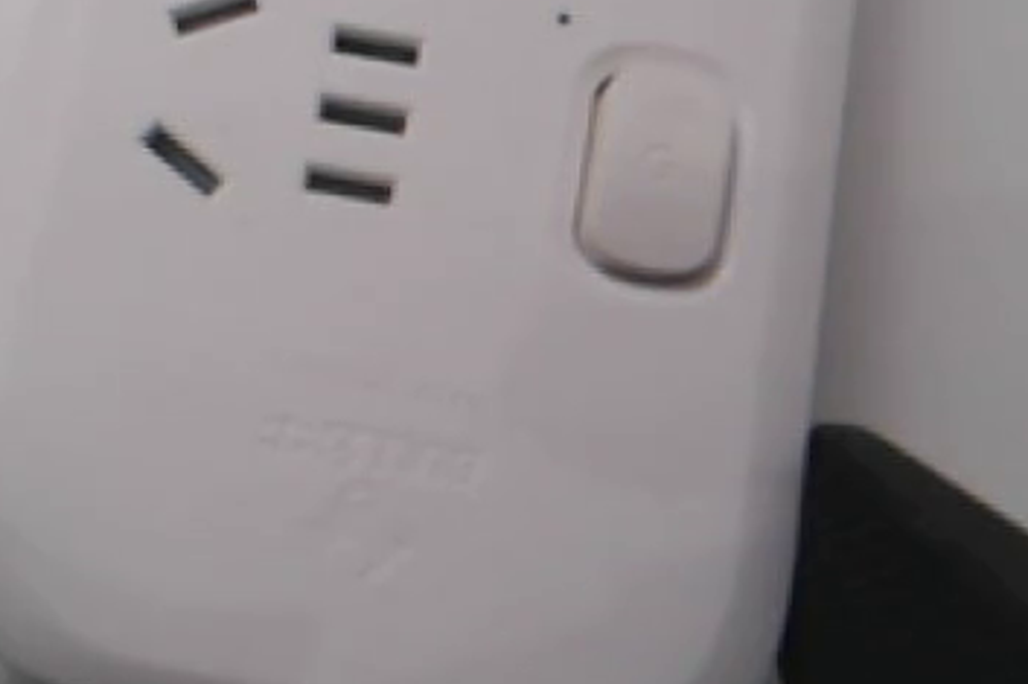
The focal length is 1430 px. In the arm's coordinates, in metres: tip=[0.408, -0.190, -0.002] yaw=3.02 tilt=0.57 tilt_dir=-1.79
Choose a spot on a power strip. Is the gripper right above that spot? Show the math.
Power strip: at (412, 312)
Spot straight below the gripper: (367, 596)
Offset right in the image ≈ 0.002 m
Offset up in the image ≈ 0.022 m
Image right, in the arm's axes = (cos(yaw), sin(yaw)) = (cos(3.02), sin(3.02)) = (-0.993, 0.121)
Image up, in the arm's axes = (-sin(yaw), cos(yaw)) = (-0.121, -0.993)
Move = offset right · image right + offset up · image up = 0.002 · (-0.993, 0.121) + 0.022 · (-0.121, -0.993) = (-0.005, -0.022) m
New position = tip + move = (0.408, -0.190) + (-0.005, -0.022) = (0.403, -0.212) m
Distance to move = √((-0.005)² + (-0.022)²) = 0.023 m
Lined up (within 0.02 m)? 0.023 ≥ 0.02, so no
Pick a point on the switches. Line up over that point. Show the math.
Switches: at (659, 164)
Spot straight below the gripper: (367, 596)
Offset right in the image ≈ 0.023 m
Offset up in the image ≈ 0.035 m
Image right, in the arm's axes = (cos(yaw), sin(yaw)) = (cos(3.02), sin(3.02)) = (-0.993, 0.121)
Image up, in the arm's axes = (-sin(yaw), cos(yaw)) = (-0.121, -0.993)
Move = offset right · image right + offset up · image up = 0.023 · (-0.993, 0.121) + 0.035 · (-0.121, -0.993) = (-0.027, -0.032) m
New position = tip + move = (0.408, -0.190) + (-0.027, -0.032) = (0.381, -0.222) m
Distance to move = √((-0.027)² + (-0.032)²) = 0.042 m
Already lined up (within 0.02 m)? 0.042 ≥ 0.02, so no
